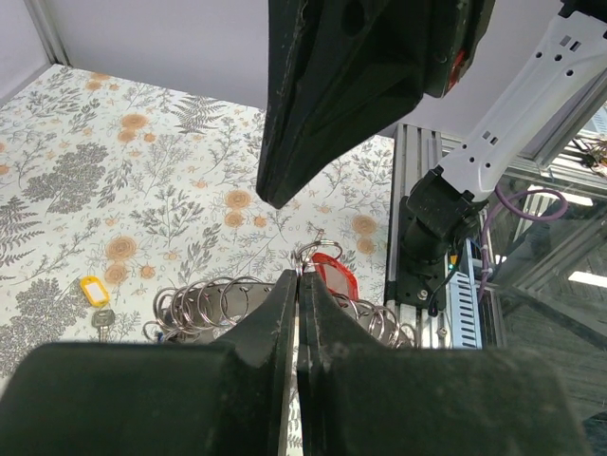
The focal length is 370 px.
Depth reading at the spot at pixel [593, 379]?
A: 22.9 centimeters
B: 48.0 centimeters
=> B: 48.0 centimeters
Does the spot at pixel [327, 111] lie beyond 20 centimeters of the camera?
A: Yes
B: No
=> B: No
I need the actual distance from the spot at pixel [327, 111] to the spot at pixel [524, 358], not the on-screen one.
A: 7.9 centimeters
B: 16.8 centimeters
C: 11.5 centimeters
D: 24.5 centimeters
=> C: 11.5 centimeters
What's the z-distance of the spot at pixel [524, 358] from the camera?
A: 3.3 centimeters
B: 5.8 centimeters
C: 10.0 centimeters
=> A: 3.3 centimeters
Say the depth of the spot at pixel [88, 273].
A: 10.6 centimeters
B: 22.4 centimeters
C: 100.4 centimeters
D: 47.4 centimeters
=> D: 47.4 centimeters
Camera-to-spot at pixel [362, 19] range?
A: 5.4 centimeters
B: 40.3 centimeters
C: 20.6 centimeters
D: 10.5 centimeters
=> D: 10.5 centimeters
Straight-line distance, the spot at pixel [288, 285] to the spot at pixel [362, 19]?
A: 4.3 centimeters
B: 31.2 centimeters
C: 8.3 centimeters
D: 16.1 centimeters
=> C: 8.3 centimeters
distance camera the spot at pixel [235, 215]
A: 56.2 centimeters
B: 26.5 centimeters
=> A: 56.2 centimeters
